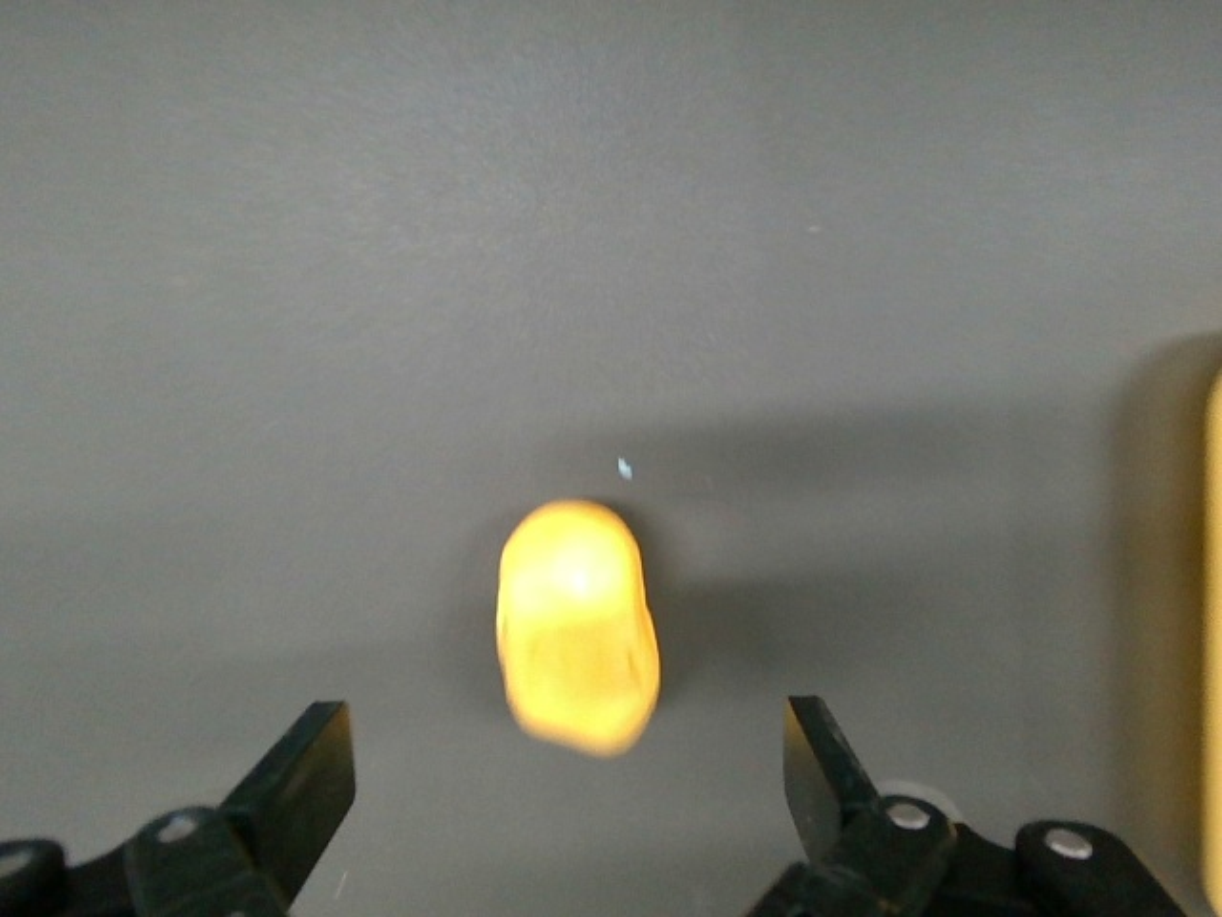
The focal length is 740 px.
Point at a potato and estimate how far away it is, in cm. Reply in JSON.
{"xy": [579, 625], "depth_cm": 25.8}
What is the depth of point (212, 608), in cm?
30.2
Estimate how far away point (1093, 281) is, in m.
0.280
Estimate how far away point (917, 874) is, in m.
0.092
